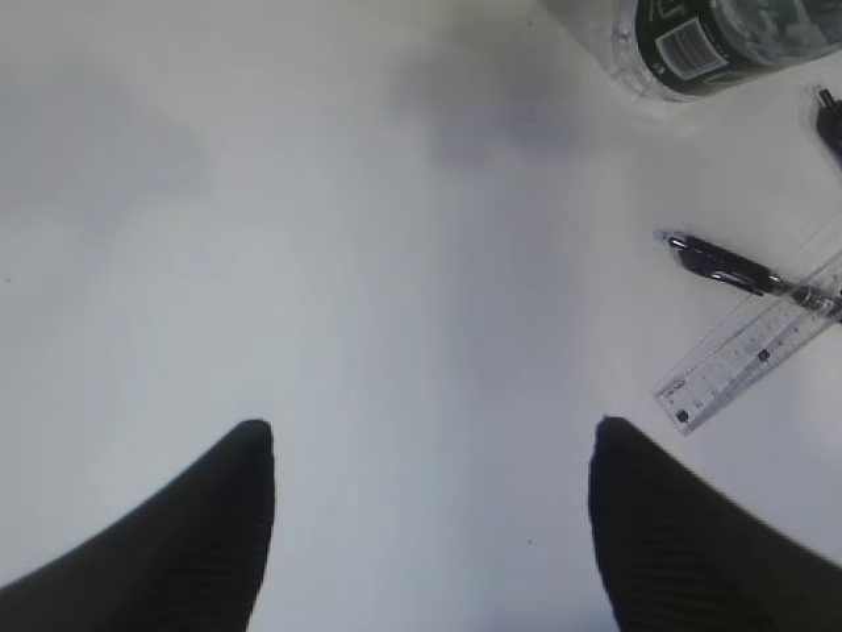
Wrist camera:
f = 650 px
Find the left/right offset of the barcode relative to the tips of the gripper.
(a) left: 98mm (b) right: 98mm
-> b
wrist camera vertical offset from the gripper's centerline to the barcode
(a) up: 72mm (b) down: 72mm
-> a
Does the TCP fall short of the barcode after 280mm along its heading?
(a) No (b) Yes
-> a
